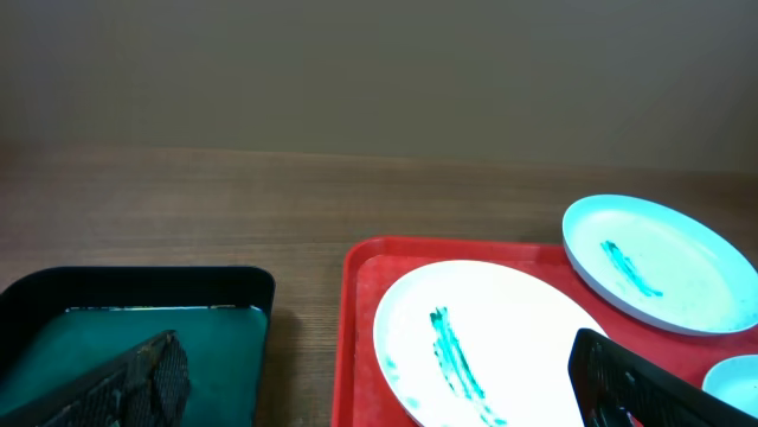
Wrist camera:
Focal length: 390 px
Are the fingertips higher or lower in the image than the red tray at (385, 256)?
In the image, the fingertips appear lower than the red tray at (385, 256).
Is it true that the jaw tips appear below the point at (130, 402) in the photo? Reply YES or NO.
NO.
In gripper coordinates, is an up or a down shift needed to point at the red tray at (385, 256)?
It's down in the gripper's frame.
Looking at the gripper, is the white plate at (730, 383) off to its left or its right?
Right.
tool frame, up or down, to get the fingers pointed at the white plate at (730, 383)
Shift down.
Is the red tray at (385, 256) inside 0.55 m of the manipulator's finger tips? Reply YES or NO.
YES.
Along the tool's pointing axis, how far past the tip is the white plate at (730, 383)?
The white plate at (730, 383): 0.134 m.
